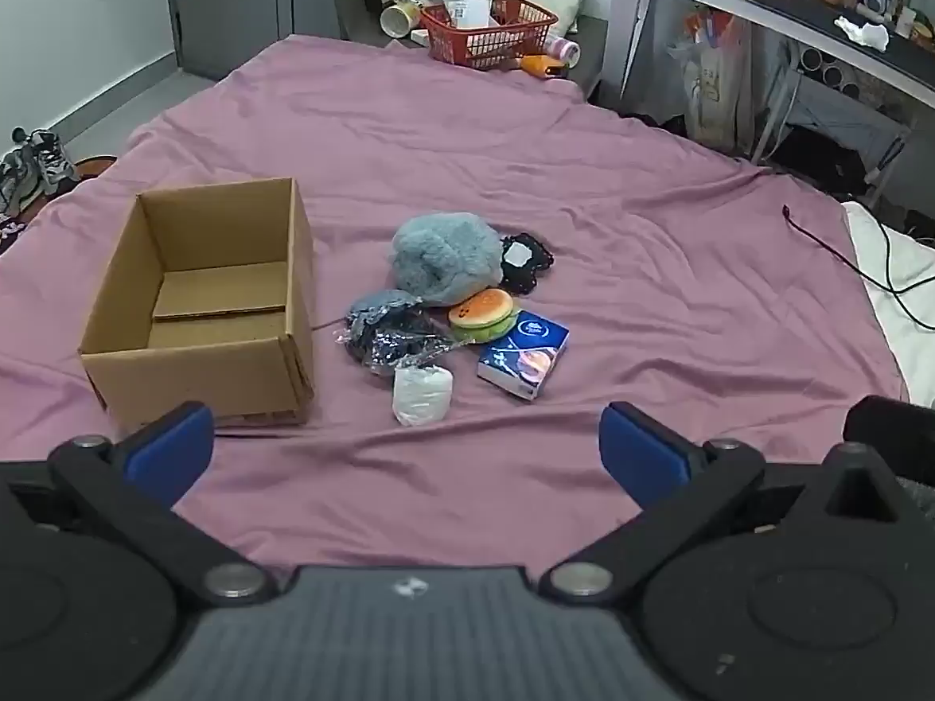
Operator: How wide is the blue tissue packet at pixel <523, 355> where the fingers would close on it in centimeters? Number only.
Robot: 4.9
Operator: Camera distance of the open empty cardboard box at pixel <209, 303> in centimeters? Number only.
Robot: 49.7
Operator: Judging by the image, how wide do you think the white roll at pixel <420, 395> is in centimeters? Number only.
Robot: 4.1
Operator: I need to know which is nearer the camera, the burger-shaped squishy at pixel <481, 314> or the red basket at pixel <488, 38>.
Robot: burger-shaped squishy
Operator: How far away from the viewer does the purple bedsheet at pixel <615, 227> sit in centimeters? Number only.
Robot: 56.7
